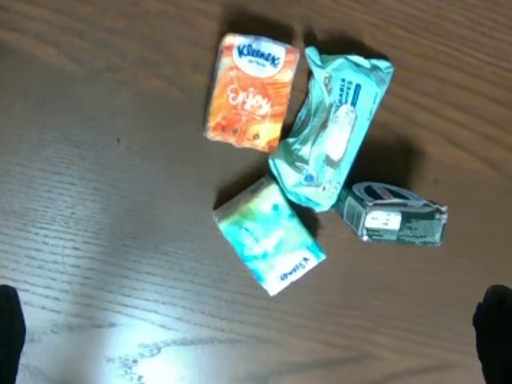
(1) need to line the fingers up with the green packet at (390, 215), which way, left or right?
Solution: right
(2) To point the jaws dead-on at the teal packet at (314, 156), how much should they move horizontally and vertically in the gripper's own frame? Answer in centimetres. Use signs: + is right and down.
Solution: (4.9, 7.7)
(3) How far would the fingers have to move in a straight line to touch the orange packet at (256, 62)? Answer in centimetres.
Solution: 23.6
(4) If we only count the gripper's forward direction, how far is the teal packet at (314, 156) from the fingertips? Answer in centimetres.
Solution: 22.3
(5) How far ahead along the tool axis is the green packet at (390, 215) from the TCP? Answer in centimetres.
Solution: 19.3
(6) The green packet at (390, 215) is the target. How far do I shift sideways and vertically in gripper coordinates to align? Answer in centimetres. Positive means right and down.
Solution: (9.9, 10.6)
